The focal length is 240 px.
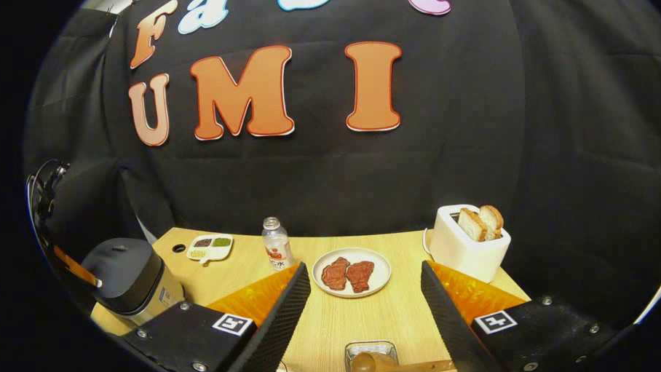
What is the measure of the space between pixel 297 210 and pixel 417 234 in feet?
1.27

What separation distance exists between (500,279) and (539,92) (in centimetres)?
66.4

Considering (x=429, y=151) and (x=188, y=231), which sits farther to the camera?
(x=188, y=231)

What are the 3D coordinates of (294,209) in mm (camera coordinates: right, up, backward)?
(-116, -86, -741)

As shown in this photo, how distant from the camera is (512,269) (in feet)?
2.09

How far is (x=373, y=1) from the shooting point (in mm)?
460

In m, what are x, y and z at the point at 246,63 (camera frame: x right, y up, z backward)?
(-0.259, 0.387, -0.558)

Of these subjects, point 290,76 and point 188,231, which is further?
point 188,231

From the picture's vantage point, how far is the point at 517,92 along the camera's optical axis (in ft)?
1.74

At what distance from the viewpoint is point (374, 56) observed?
53.1 cm

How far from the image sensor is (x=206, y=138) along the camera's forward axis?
656 mm

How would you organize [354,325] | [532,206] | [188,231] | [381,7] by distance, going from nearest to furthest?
1. [354,325]
2. [381,7]
3. [532,206]
4. [188,231]

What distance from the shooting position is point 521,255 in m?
0.60

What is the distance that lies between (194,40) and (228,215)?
2.279 feet

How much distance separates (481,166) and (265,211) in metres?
0.73

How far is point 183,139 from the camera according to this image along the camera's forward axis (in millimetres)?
659

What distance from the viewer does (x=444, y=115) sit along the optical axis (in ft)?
1.93

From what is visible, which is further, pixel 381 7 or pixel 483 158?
pixel 483 158

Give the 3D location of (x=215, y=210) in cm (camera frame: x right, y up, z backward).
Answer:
(-41.3, -10.6, -76.5)

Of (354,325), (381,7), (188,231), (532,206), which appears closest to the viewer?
(354,325)

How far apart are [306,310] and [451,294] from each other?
436mm

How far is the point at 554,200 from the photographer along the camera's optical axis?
18.56 inches

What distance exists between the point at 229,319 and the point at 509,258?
957mm
